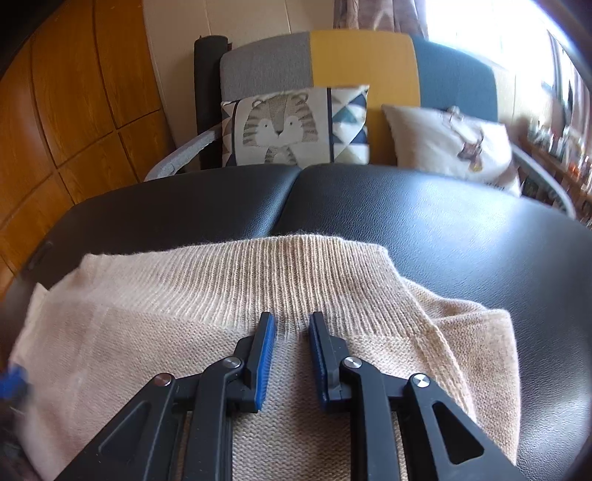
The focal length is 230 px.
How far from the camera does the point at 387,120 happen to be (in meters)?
0.584

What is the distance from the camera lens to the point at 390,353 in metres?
0.100

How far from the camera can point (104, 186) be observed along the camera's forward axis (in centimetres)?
73.3

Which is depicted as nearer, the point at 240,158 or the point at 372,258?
the point at 372,258

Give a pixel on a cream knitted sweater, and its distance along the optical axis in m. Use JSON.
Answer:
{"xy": [147, 333], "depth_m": 0.114}

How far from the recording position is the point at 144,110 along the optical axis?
0.830 metres

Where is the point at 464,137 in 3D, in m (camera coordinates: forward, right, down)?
(0.469, 0.527, -0.369)

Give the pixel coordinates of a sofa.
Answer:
(363,59)

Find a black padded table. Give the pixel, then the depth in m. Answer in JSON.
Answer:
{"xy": [407, 229], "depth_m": 0.201}

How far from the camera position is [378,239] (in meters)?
0.196

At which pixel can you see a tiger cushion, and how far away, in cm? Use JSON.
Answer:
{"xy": [281, 126], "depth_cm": 62.3}

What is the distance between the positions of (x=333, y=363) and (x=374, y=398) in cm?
2.4

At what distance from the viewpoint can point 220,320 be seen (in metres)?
0.121

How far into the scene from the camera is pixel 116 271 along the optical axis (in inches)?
6.66

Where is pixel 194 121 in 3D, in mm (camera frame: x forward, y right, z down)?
(1019, -538, -762)

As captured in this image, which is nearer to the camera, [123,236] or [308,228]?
[308,228]

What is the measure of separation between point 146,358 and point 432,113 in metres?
0.832

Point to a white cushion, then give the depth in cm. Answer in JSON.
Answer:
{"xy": [451, 144], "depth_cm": 48.3}

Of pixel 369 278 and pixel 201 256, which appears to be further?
pixel 201 256

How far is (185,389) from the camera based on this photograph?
0.223ft

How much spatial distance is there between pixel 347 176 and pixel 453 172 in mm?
465

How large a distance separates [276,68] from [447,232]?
0.797 metres
